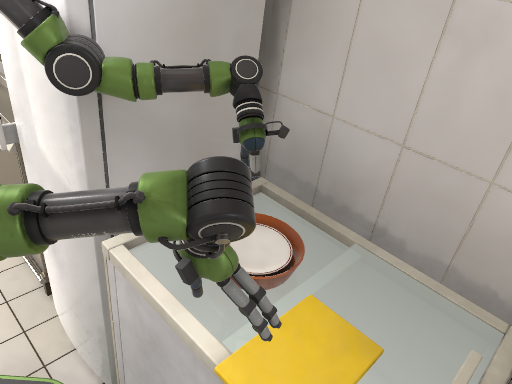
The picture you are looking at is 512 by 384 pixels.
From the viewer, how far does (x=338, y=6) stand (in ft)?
3.743

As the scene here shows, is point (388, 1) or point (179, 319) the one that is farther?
point (388, 1)

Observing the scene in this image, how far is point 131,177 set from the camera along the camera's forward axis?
1.092m

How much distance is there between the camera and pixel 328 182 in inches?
53.75

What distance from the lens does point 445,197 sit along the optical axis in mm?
1091

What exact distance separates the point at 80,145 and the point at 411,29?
88.8 centimetres

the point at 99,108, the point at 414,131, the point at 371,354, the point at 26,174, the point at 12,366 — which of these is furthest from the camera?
the point at 12,366

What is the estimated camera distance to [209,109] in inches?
46.68

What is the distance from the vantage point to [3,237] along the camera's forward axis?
1.252ft

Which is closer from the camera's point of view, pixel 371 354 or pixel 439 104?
pixel 371 354

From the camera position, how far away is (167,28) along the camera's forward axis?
96.4 cm

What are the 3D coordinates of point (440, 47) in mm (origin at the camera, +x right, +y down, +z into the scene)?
(463, -363, 983)

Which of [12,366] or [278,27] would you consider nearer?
[278,27]

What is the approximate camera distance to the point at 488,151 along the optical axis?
3.210 feet

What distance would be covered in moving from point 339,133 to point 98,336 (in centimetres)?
107.3

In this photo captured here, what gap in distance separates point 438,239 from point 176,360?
0.795 metres

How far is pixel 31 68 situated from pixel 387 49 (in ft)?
3.039

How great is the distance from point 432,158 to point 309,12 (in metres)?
0.580

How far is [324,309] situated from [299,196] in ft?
2.111

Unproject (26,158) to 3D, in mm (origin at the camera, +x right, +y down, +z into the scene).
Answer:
(-752, -110, 1283)

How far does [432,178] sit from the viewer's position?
43.31 inches

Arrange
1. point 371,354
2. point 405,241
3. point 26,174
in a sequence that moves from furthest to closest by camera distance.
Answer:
1. point 26,174
2. point 405,241
3. point 371,354

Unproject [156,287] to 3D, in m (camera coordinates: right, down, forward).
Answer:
(-0.229, 0.220, 0.903)
